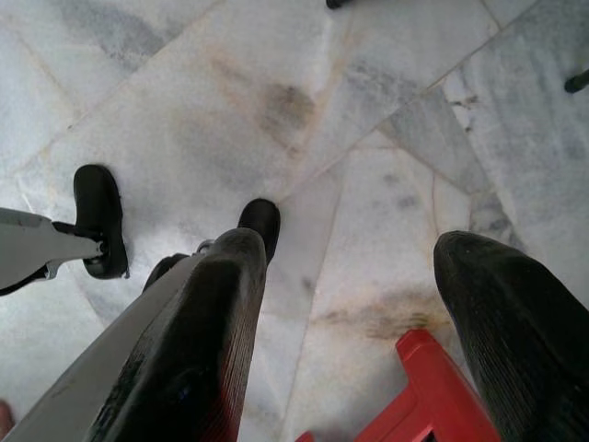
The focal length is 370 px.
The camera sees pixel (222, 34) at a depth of 60.5 cm.
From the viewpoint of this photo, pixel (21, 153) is 62.5 cm away.
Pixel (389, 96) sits 62.3 cm from the camera.
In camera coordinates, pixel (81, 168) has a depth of 61.9 cm.
